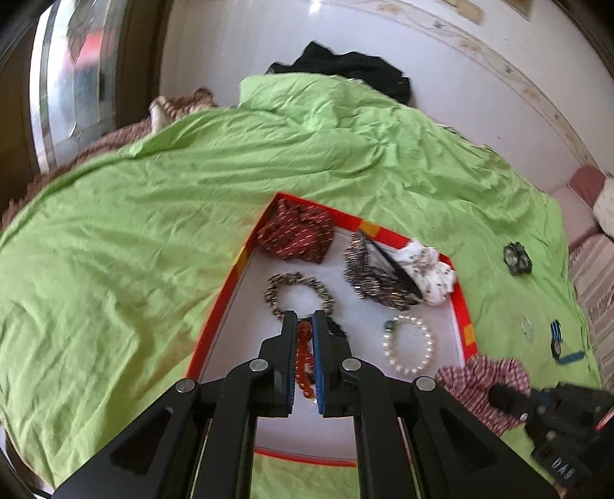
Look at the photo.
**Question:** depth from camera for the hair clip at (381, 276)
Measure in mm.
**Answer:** About 215 mm.

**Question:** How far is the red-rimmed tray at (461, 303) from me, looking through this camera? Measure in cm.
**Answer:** About 25.5 cm.

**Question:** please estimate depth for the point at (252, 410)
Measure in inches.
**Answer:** About 2.4 in.

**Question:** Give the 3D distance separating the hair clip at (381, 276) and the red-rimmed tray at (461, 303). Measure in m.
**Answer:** About 0.141 m.

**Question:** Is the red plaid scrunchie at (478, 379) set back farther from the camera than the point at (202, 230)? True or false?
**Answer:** False.

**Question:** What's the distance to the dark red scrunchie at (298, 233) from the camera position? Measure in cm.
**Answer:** About 23.4 cm.

